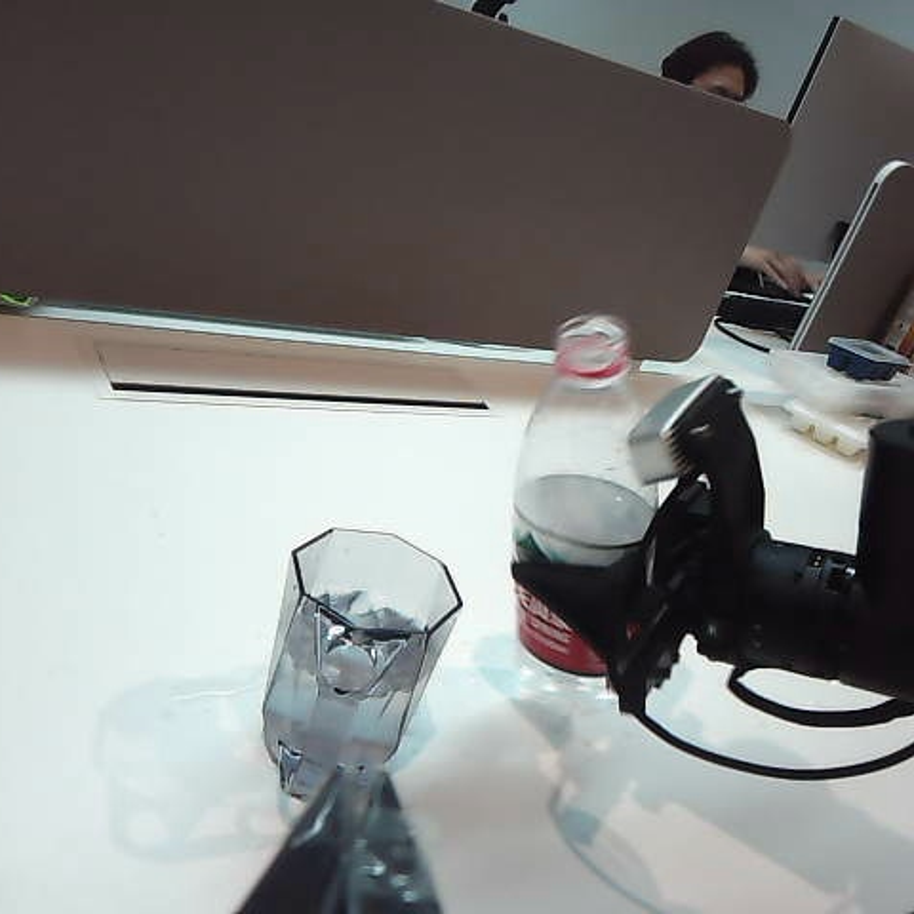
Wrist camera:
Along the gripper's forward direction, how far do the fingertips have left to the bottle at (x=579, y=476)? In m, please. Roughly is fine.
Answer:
0.30 meters
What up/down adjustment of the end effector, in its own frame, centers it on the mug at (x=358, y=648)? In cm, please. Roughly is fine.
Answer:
17 centimeters down
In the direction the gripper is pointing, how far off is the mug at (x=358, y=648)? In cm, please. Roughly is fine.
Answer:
21 centimeters
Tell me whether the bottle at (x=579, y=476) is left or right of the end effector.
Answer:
Right
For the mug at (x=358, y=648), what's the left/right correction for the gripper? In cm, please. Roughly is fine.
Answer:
3 centimeters left
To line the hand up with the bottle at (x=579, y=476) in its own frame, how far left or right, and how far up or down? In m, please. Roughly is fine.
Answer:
0.07 meters right and 0.13 meters down
